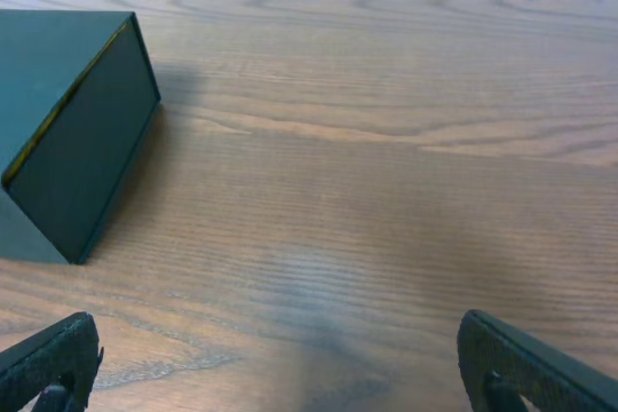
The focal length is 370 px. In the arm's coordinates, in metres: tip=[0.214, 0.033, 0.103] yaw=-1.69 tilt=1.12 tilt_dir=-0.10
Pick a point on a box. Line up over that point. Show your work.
Box: pixel (36, 97)
Going straight down, the gripper lands: below the picture
Offset right in the picture ≈ -0.138 m
Offset up in the picture ≈ 0.148 m
Picture right, in the arm's axes = (cos(yaw), sin(yaw)) = (cos(-1.69), sin(-1.69)) = (-0.119, -0.993)
Picture up, in the arm's axes = (-sin(yaw), cos(yaw)) = (0.993, -0.119)
Move = offset right * picture right + offset up * picture up = -0.138 * (-0.119, -0.993) + 0.148 * (0.993, -0.119) = (0.163, 0.119) m
New position = tip + move = (0.214, 0.033) + (0.163, 0.119) = (0.377, 0.152) m
Distance to move = sqrt(0.163^2 + 0.119^2) = 0.202 m
Lined up to begin with (within 0.02 m)? 0.202 >= 0.02, so no
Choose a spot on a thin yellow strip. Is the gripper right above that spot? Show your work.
Thin yellow strip: pixel (13, 171)
Going straight down, the gripper lands: below the picture
Offset right in the picture ≈ -0.128 m
Offset up in the picture ≈ 0.093 m
Picture right, in the arm's axes = (cos(yaw), sin(yaw)) = (cos(-1.69), sin(-1.69)) = (-0.119, -0.993)
Picture up, in the arm's axes = (-sin(yaw), cos(yaw)) = (0.993, -0.119)
Move = offset right * picture right + offset up * picture up = -0.128 * (-0.119, -0.993) + 0.093 * (0.993, -0.119) = (0.108, 0.116) m
New position = tip + move = (0.214, 0.033) + (0.108, 0.116) = (0.322, 0.149) m
Distance to move = sqrt(0.108^2 + 0.116^2) = 0.158 m
Lined up (within 0.02 m)? 0.158 >= 0.02, so no
